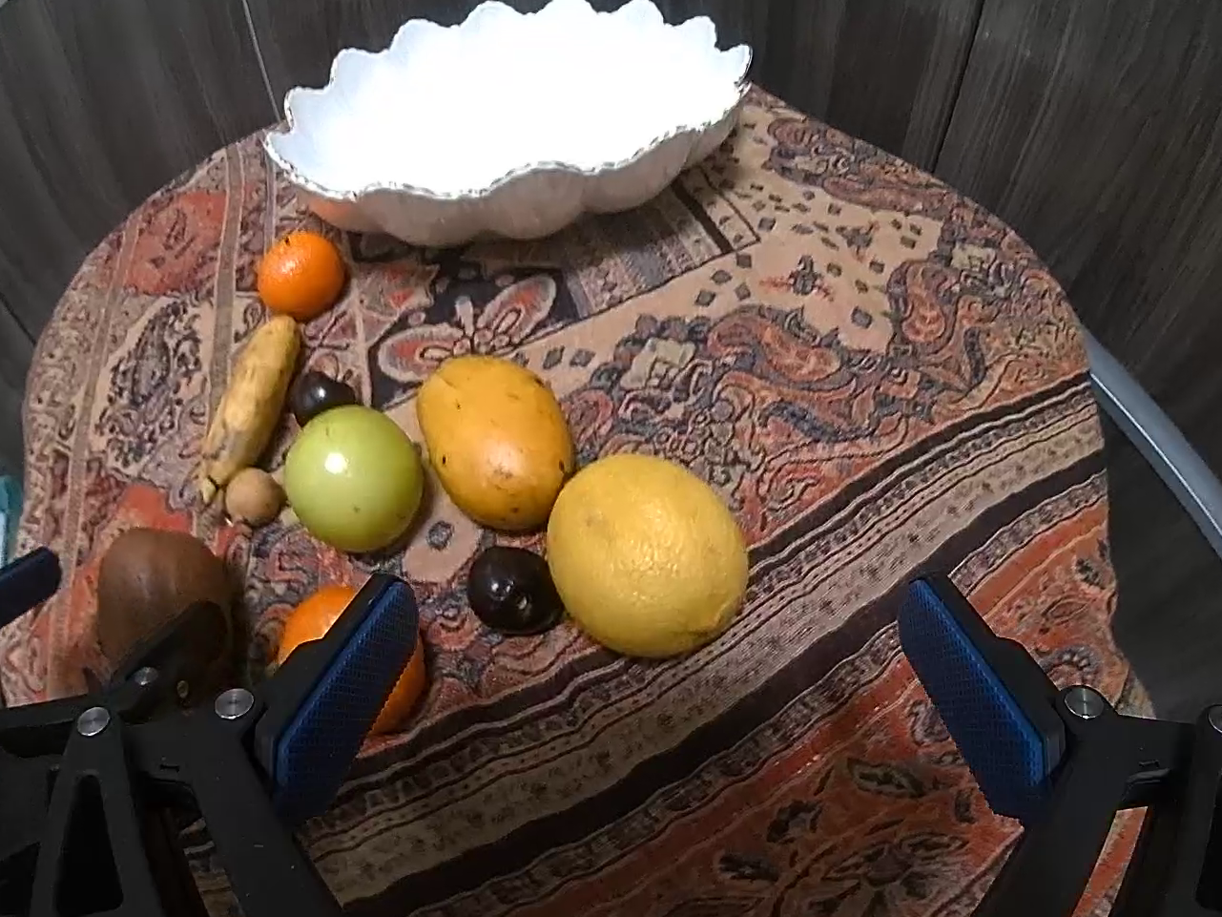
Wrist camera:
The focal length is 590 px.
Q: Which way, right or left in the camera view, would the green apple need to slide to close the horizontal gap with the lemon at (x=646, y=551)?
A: right
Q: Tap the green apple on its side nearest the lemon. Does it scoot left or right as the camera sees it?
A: left
